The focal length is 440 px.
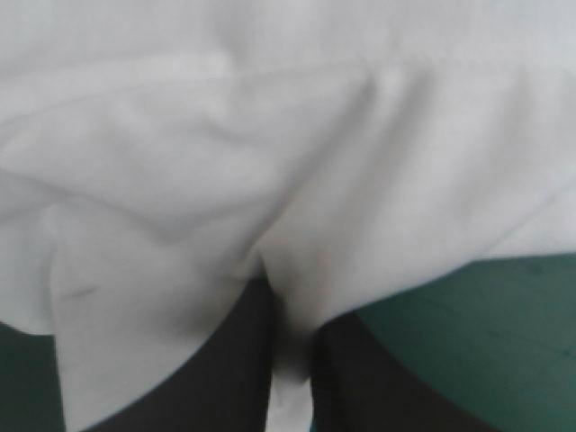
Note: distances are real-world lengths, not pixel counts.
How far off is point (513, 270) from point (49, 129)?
0.111 meters

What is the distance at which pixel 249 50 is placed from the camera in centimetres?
9.5

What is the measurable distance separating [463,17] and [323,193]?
0.046 metres

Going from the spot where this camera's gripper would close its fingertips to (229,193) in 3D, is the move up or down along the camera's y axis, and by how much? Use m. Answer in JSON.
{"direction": "up", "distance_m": 0.032}

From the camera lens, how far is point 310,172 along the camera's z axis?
0.104 metres

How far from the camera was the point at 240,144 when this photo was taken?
102 millimetres

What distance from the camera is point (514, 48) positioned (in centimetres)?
8.9

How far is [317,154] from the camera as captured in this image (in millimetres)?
102

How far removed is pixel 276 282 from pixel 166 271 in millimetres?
32

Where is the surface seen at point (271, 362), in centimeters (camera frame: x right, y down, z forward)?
(-0.4, 4.1, 10.9)

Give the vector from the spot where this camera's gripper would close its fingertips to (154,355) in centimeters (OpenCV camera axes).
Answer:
(-3.9, 1.4, 0.6)

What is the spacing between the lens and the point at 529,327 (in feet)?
0.347

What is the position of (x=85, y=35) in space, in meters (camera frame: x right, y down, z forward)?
(-0.043, -0.034, 0.095)

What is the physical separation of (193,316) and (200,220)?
0.030 meters

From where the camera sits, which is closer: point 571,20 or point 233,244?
point 571,20

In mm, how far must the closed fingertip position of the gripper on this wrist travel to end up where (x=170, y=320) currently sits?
34

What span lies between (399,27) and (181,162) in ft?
0.183

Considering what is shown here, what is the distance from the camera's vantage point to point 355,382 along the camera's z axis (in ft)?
0.238

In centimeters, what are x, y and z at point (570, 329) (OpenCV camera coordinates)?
(6.6, 3.1, 10.5)

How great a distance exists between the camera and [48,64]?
0.098 metres

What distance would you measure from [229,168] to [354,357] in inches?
1.96

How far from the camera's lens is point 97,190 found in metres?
0.108

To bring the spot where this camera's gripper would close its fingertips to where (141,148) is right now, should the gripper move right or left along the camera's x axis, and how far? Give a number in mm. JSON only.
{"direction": "left", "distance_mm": 35}
